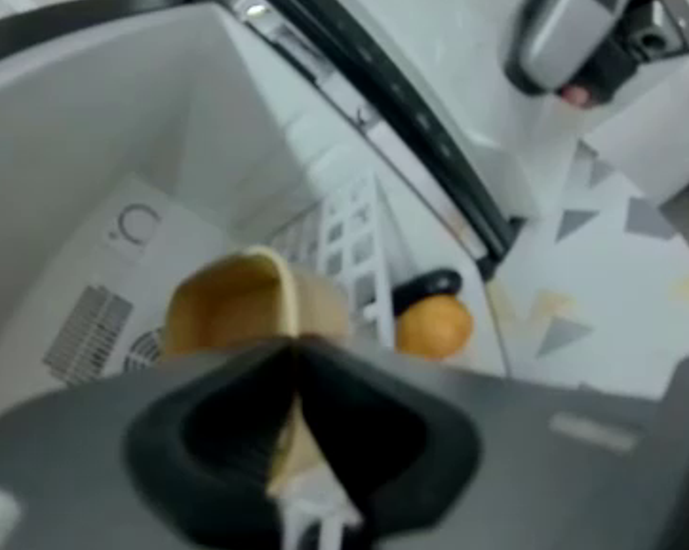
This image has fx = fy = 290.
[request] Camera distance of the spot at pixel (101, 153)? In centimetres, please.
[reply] 13.7 centimetres.
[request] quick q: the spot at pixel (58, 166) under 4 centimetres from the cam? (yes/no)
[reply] No.
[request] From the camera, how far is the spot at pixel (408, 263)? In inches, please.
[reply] 14.6 inches.
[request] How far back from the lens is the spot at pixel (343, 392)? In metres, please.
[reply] 0.095 metres.
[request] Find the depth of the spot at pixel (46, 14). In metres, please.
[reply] 0.040 metres.
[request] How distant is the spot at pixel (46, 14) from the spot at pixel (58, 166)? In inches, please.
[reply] 3.1 inches.
